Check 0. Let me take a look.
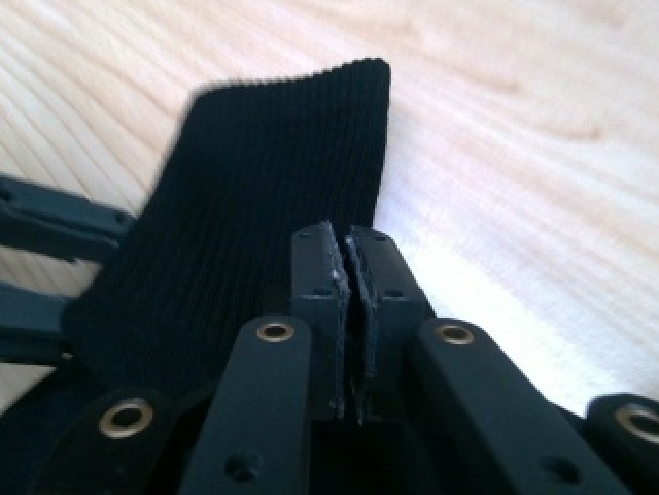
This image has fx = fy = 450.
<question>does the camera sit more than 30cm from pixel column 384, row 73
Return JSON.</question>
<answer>{"answer": false}</answer>
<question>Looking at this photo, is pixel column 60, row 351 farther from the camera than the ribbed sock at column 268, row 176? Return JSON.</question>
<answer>{"answer": false}</answer>
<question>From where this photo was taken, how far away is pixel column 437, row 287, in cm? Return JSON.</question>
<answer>{"answer_cm": 13.6}</answer>
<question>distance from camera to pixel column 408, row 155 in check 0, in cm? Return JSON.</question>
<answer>{"answer_cm": 15.8}</answer>
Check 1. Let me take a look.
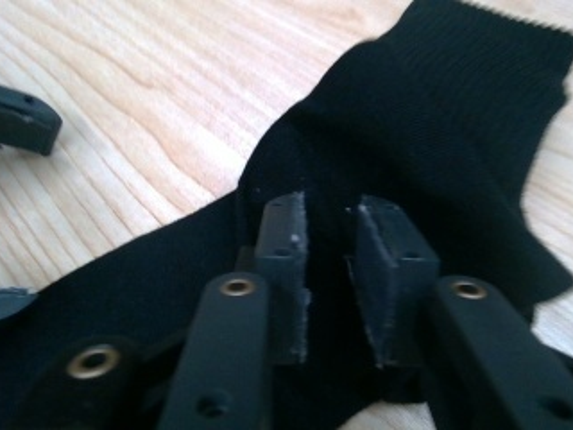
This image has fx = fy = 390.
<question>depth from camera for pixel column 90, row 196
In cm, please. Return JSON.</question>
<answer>{"answer_cm": 14.4}</answer>
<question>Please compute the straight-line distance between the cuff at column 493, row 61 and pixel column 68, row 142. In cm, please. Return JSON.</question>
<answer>{"answer_cm": 17.0}</answer>
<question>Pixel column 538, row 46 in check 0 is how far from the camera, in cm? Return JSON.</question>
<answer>{"answer_cm": 18.2}</answer>
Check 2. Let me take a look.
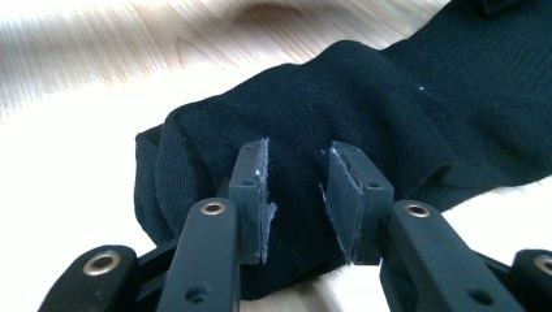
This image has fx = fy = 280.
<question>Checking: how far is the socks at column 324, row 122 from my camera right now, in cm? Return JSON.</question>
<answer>{"answer_cm": 11.4}</answer>
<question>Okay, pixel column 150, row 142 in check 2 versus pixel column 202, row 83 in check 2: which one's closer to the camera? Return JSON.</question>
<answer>{"answer": "pixel column 150, row 142 in check 2"}</answer>
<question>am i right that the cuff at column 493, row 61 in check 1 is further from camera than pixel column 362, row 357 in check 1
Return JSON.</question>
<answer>{"answer": true}</answer>
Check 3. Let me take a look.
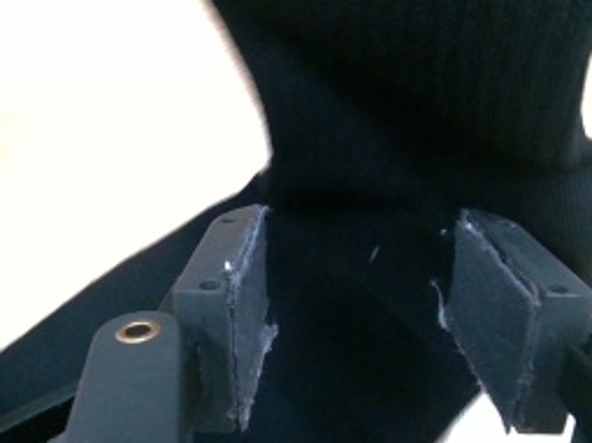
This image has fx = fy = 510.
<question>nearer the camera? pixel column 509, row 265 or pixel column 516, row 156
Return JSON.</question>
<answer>{"answer": "pixel column 509, row 265"}</answer>
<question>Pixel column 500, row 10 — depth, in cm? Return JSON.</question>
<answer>{"answer_cm": 7.7}</answer>
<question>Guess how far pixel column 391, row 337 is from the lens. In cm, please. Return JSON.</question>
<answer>{"answer_cm": 12.2}</answer>
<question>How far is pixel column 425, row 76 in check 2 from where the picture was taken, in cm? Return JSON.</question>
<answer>{"answer_cm": 14.0}</answer>
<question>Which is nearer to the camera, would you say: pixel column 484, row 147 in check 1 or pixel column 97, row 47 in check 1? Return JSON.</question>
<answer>{"answer": "pixel column 484, row 147 in check 1"}</answer>
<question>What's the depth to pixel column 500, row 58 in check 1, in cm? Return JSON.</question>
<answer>{"answer_cm": 15.1}</answer>
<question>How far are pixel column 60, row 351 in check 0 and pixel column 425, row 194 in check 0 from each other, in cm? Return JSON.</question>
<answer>{"answer_cm": 11.4}</answer>
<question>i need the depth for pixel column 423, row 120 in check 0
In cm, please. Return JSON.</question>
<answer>{"answer_cm": 16.5}</answer>
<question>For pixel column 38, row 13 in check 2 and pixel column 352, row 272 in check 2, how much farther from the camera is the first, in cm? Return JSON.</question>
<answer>{"answer_cm": 8.5}</answer>
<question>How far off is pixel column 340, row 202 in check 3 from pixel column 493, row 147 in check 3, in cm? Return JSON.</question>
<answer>{"answer_cm": 3.7}</answer>
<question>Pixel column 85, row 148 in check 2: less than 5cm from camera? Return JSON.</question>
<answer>{"answer": false}</answer>
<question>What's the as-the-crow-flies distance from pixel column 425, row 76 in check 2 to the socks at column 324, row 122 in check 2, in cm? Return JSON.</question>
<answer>{"answer_cm": 6.6}</answer>
